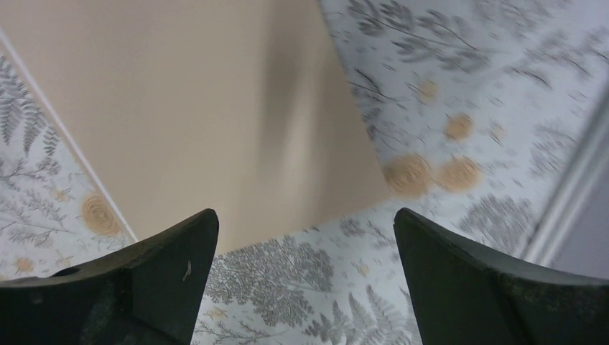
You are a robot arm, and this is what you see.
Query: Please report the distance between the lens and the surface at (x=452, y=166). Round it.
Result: Around 25 centimetres
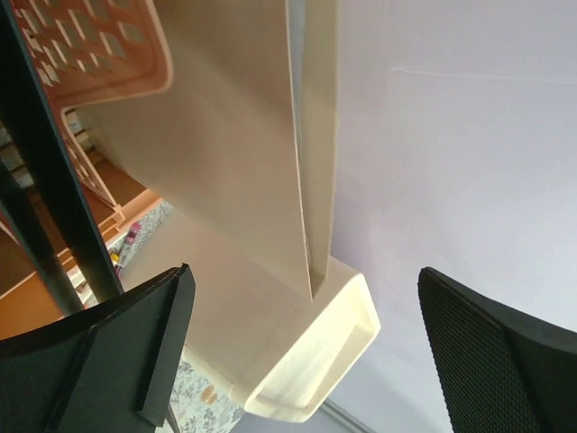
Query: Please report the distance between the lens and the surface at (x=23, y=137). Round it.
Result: Around 10 centimetres
